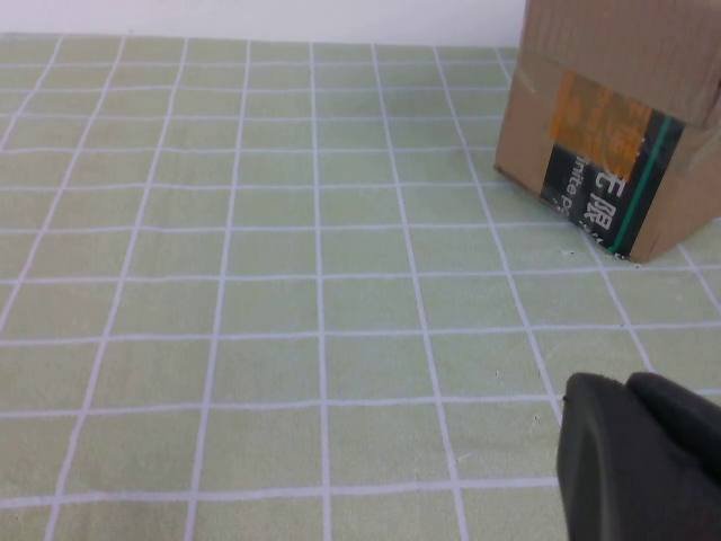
The box at (624,114) has a depth from the camera of 33.3 centimetres.
The camera sees point (188,266) at a depth of 37.6 centimetres.
The distance from the camera to point (151,102) is 51.0 centimetres.
The image puts point (371,271) at a depth of 37.0 centimetres.
The nearer to the camera, of point (499,319) and point (246,29), is point (499,319).
From where the picture was taken, point (314,338) is about 33.4 centimetres away.
The distance between the camera and point (679,103) comes out to 30.7 centimetres.
